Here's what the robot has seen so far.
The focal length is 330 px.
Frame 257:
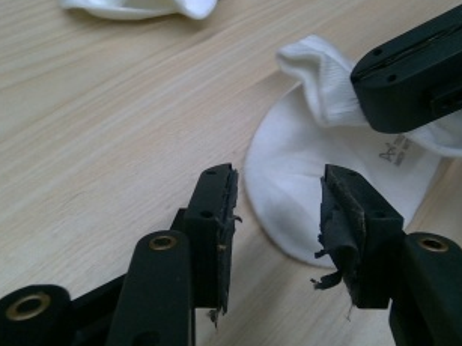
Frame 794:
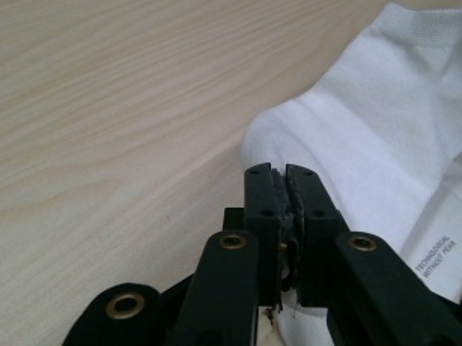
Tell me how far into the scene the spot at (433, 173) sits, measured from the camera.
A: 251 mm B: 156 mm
B
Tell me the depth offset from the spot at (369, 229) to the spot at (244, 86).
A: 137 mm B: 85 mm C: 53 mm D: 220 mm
B
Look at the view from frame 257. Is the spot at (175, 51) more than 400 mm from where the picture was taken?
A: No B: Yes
A
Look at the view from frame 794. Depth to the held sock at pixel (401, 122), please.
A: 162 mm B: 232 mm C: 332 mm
A
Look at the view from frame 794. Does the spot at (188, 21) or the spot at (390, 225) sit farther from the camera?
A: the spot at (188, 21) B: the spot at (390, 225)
A
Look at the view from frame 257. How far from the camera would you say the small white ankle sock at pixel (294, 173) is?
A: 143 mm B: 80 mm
A
